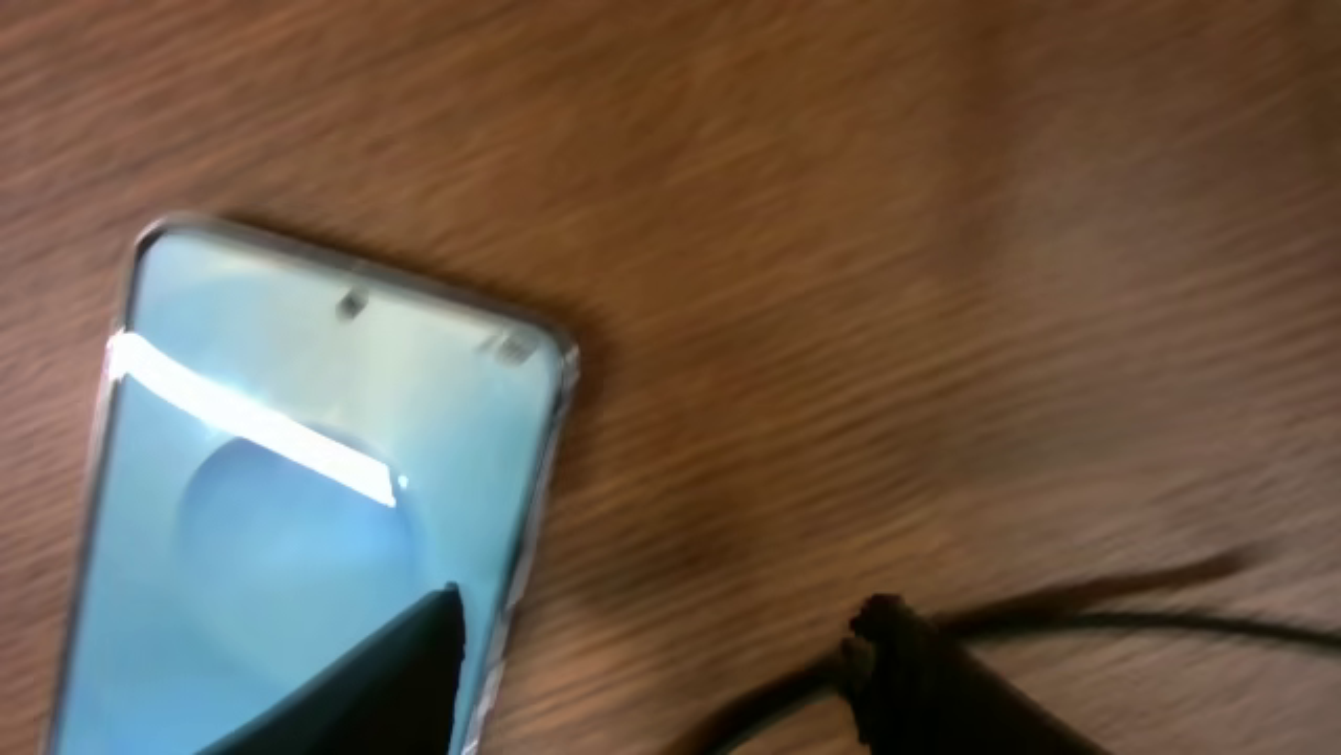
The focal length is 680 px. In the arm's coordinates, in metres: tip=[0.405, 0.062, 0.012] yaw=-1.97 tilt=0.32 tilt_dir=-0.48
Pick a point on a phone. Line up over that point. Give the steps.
Phone: at (332, 407)
Going straight down, the gripper lands at: (660, 560)
Gap right in the image ≈ -0.052 m
Gap up in the image ≈ 0.028 m
Image right, in the arm's axes = (cos(yaw), sin(yaw)) = (cos(-1.97), sin(-1.97)) = (-0.389, -0.921)
Image up, in the arm's axes = (-sin(yaw), cos(yaw)) = (0.921, -0.389)
Move = gap right × image right + gap up × image up = -0.052 × (-0.389, -0.921) + 0.028 × (0.921, -0.389) = (0.046, 0.037) m
Goal = tip + move = (0.405, 0.062) + (0.046, 0.037) = (0.451, 0.099) m
Distance to move = √(0.046² + 0.037²) = 0.059 m
Lined up already (within 0.02 m)? 0.059 ≥ 0.02, so no
